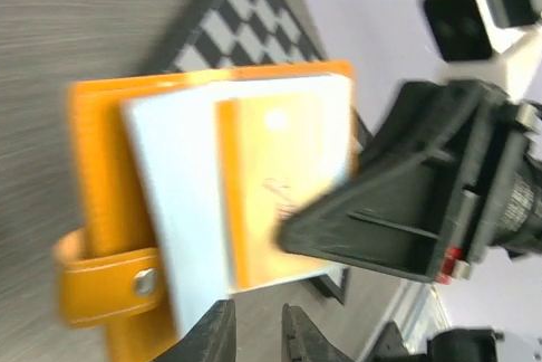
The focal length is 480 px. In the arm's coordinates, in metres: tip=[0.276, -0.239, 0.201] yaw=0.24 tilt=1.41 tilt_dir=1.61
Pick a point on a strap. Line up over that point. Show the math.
Strap: at (98, 296)
Where the gripper would land: (153, 337)
Offset right in the picture ≈ -0.026 m
Offset up in the picture ≈ 0.008 m
Picture right, in the arm's axes = (cos(yaw), sin(yaw)) = (cos(0.24), sin(0.24)) = (0.971, 0.238)
Picture up, in the arm's axes = (-sin(yaw), cos(yaw)) = (-0.238, 0.971)
Move = offset right × picture right + offset up × picture up = -0.026 × (0.971, 0.238) + 0.008 × (-0.238, 0.971) = (-0.027, 0.002) m
Target = tip + move = (0.276, -0.239) + (-0.027, 0.002) = (0.249, -0.237) m
Distance to move = √((-0.027)² + 0.002²) = 0.027 m
Already lined up (within 0.02 m)? 0.027 ≥ 0.02, so no
